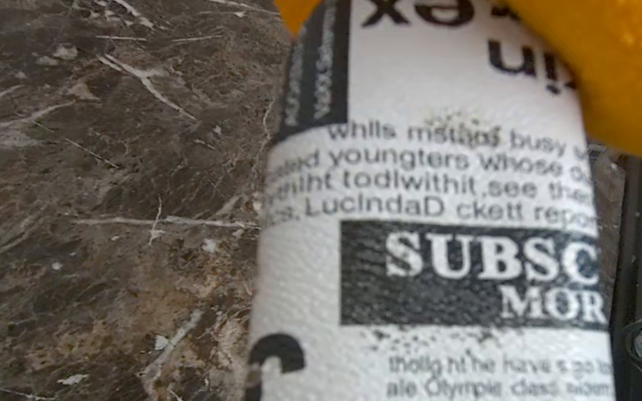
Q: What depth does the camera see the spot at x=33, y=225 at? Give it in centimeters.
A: 27.8 centimeters
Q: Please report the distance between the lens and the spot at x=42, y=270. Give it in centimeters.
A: 26.3 centimeters
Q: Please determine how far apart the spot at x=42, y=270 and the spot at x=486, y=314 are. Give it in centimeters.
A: 24.6 centimeters
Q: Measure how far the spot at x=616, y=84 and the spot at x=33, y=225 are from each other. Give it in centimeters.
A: 26.9 centimeters
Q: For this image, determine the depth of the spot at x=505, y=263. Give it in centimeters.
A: 6.8 centimeters
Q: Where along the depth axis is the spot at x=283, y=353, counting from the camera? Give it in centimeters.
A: 6.8 centimeters
